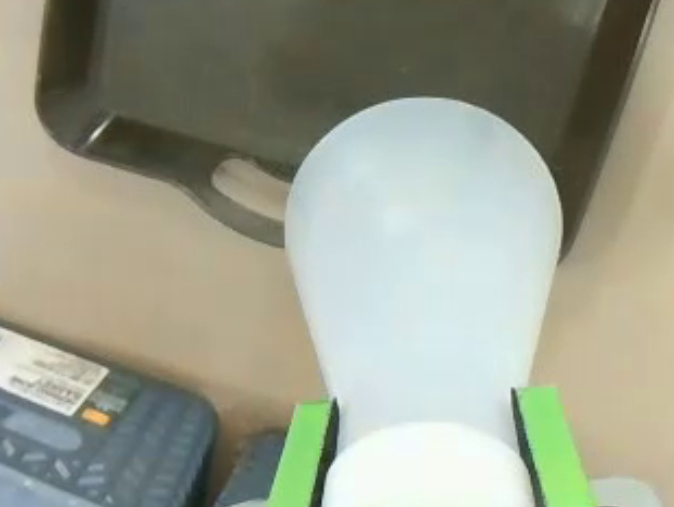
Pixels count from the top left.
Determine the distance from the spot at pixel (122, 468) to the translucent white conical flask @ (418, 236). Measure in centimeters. approximately 28.6 cm
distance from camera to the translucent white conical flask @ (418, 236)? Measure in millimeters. approximately 183 mm
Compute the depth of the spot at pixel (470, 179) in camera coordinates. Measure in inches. approximately 7.8 in
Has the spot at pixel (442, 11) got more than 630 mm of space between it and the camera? no
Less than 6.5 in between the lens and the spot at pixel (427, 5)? no
